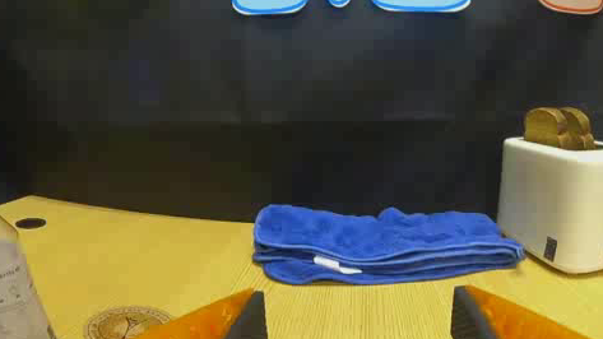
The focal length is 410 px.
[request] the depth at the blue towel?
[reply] 47.7 cm
